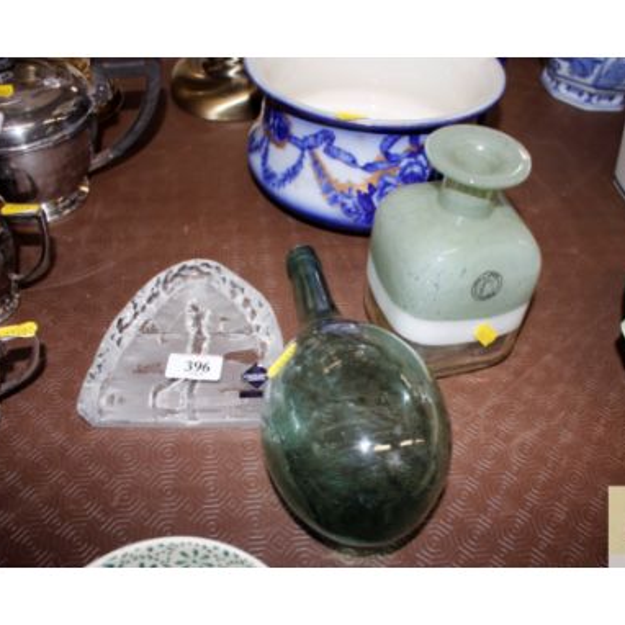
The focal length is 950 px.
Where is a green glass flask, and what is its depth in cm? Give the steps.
Position in the image: (354, 422)
Opposite edges: (305, 246), (386, 544)
Apparent size = √((386 − 305)² + (544 − 246)²) = 309 px
Physical size ≈ 19.4 cm
Depth = focal length × physical size ÷ apparent size = 950 × 19.4 ÷ 309 = 59.6 cm
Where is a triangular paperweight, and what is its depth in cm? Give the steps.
Position in the image: (184, 354)
Opposite edges: (79, 411), (269, 305)
Apparent size = √((269 − 79)² + (411 − 305)²) = 218 px
Physical size ≈ 16.7 cm
Depth = focal length × physical size ÷ apparent size = 950 × 16.7 ÷ 218 = 72.8 cm
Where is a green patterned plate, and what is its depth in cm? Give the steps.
Position in the image: (177, 555)
Opposite edges: (89, 565), (265, 565)
Apparent size = 265 − 89 = 176 px
Physical size ≈ 11.3 cm
Depth = focal length × physical size ÷ apparent size = 950 × 11.3 ÷ 176 = 61.0 cm
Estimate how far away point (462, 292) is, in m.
0.670
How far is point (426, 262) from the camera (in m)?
0.659
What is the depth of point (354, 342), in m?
0.627
